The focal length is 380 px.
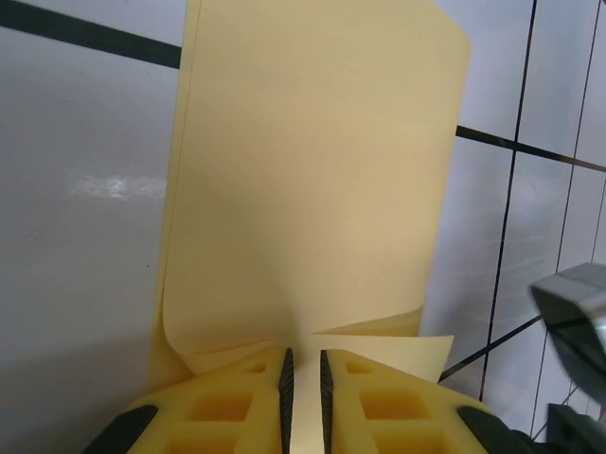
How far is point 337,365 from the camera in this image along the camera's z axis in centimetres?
7.9

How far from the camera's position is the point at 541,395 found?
0.879ft

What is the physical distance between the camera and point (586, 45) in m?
0.22

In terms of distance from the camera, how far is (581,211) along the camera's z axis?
269 millimetres

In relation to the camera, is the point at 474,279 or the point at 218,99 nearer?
the point at 218,99

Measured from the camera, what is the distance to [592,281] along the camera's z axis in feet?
0.39

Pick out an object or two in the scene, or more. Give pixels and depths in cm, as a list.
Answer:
- paper (312, 189): 9.4 cm

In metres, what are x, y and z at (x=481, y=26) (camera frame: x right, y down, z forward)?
(0.066, -0.074, 0.136)

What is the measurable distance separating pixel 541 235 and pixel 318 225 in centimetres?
18.0

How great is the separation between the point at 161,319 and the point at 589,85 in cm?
28.7

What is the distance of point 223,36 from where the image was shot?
0.07 meters

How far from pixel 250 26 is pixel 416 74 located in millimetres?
60

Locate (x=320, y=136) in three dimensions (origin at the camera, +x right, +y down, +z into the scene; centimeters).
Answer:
(0.5, -2.3, 9.3)

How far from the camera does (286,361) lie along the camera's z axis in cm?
8.3

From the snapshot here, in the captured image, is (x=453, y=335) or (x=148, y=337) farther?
(x=453, y=335)

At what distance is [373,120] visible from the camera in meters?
0.10

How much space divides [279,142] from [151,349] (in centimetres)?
5.1

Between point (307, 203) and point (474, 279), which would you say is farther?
point (474, 279)
